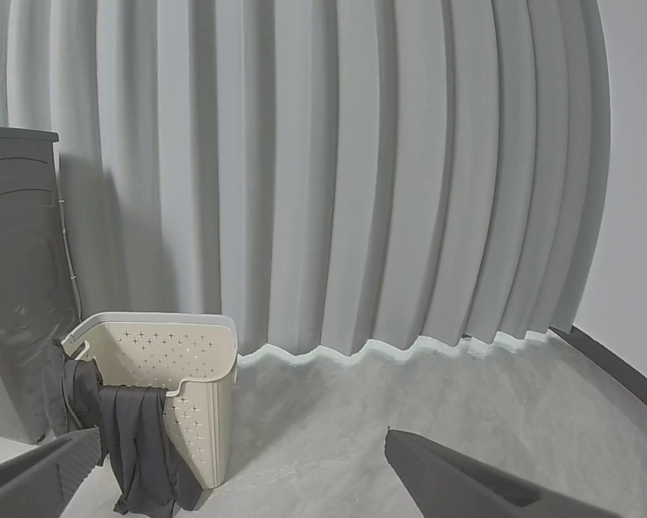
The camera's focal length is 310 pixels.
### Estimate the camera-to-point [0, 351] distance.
~42.7 cm

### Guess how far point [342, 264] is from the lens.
~112.1 cm

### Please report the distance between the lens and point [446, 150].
~104.2 cm

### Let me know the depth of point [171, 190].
~93.5 cm

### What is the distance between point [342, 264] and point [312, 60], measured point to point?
~68.1 cm

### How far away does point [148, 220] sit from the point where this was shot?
~93.9 cm

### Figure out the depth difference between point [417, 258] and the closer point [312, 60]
~27.8 cm

